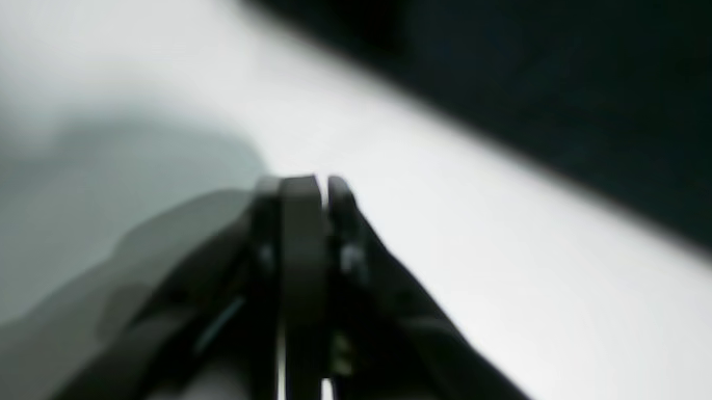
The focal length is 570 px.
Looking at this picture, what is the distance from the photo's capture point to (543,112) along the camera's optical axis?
15.7 cm

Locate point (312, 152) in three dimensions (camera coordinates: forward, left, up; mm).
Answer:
(137, 11, 11)

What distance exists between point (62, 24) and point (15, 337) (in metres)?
0.069

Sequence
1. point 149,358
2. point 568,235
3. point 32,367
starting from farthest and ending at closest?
point 568,235 → point 32,367 → point 149,358

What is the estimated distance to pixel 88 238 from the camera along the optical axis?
4.73 inches

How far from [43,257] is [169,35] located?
5.7cm

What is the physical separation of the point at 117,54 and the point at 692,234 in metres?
0.163

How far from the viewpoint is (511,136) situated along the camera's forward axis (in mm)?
155

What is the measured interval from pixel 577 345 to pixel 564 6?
92 mm

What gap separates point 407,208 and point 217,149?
0.165 ft

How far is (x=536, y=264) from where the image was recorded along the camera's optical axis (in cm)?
15.9

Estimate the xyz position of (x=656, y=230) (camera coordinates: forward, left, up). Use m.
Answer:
(0.170, -0.084, -0.009)

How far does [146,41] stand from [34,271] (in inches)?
2.24

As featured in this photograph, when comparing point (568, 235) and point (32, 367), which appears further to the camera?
point (568, 235)

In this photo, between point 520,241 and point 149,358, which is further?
point 520,241

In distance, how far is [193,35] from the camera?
126 millimetres

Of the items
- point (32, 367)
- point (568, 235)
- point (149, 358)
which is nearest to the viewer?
point (149, 358)

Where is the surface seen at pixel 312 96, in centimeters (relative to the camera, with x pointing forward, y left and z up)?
(13.6, 1.1, 2.5)

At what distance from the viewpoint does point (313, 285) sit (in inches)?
3.66

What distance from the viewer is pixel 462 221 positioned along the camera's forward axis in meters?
0.152

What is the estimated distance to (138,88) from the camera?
0.402 feet

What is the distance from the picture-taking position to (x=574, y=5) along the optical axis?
157mm
